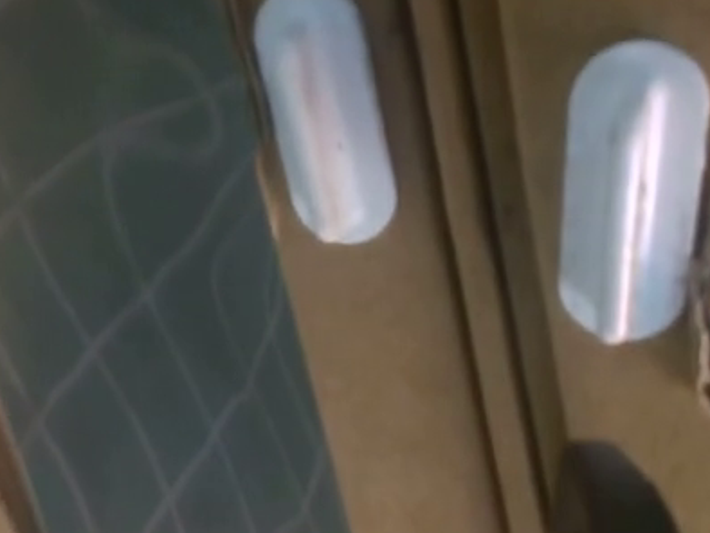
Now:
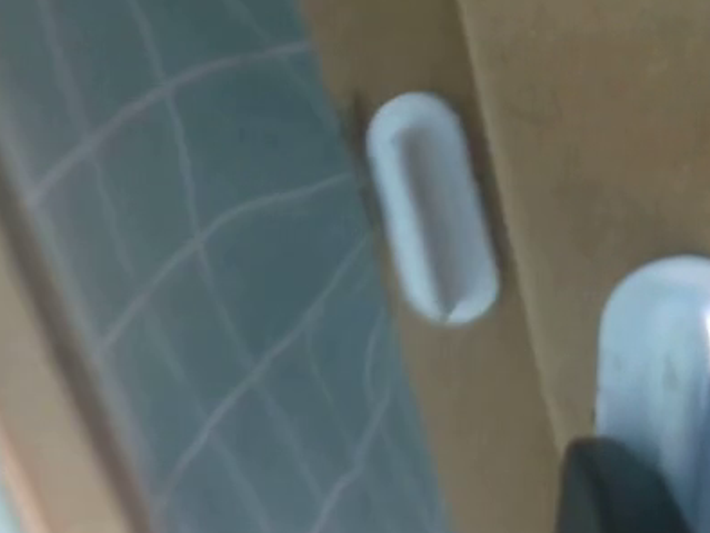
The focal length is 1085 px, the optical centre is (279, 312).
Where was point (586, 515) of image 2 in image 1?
on the gripper
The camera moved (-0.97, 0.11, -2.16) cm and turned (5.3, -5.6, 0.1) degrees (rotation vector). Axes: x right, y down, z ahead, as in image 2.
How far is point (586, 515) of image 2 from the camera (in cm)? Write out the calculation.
In image 1: it moves with the camera, so can't triangulate
Depth by eye ≈ 10.3 cm
